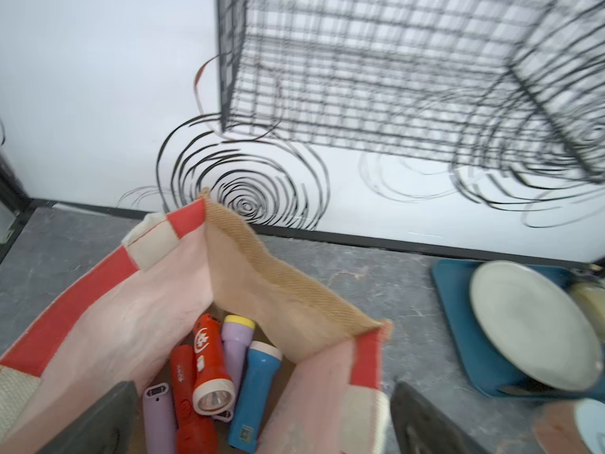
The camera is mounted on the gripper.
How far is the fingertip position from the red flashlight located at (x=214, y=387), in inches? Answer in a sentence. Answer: Distance from the claw tips to the red flashlight located at (x=214, y=387) is estimated at 9.0 inches.
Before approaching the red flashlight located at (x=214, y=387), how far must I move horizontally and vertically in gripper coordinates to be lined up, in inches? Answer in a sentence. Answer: The gripper should go 2.1 inches to the left and 7.0 inches down.
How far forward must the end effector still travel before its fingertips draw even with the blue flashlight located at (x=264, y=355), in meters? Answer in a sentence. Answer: The gripper's remaining advance to be level with the blue flashlight located at (x=264, y=355) is 0.184 meters.
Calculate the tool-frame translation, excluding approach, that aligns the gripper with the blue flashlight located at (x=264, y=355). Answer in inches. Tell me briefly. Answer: Shift 0.1 inches to the right and 7.7 inches down.
